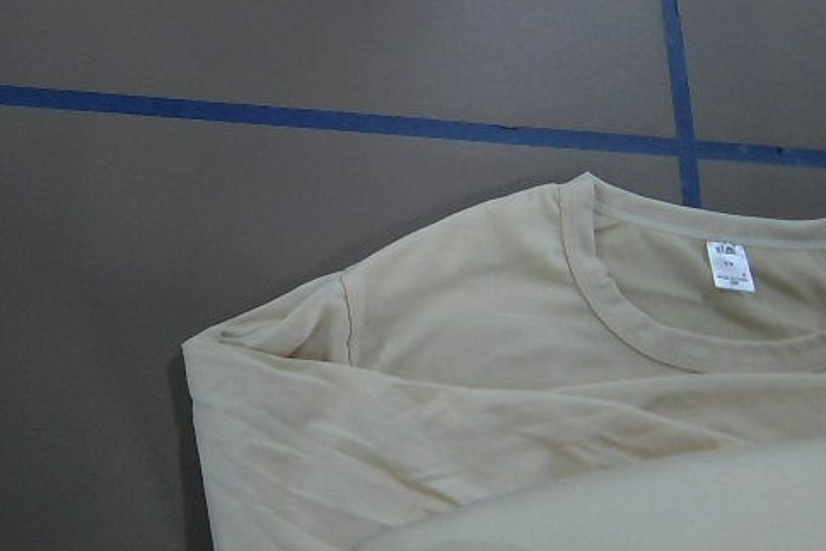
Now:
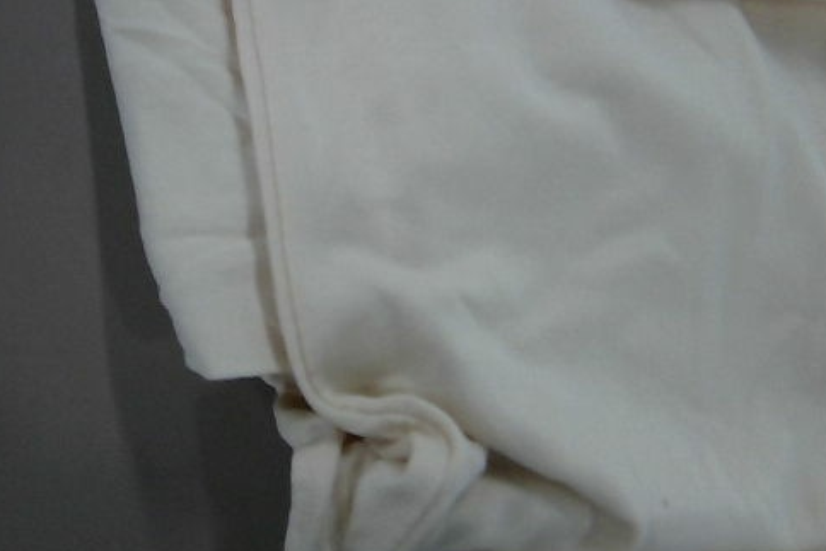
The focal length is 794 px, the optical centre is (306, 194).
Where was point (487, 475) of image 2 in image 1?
out of view
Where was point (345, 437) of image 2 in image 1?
out of view
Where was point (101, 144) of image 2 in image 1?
[192, 478]
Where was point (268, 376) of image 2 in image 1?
out of view
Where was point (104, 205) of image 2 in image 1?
[189, 513]
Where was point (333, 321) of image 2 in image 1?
out of view
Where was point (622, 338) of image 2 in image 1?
out of view
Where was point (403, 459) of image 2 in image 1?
out of view
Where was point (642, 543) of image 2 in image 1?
out of view
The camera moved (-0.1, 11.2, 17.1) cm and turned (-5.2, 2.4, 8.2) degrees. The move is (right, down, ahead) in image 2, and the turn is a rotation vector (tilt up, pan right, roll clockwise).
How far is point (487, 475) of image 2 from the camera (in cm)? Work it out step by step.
Match in image 1: out of view, so can't triangulate
Depth by eye ~ 16.1 cm
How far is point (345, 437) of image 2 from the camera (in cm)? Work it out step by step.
Match in image 1: out of view, so can't triangulate
Depth by eye ~ 15.4 cm
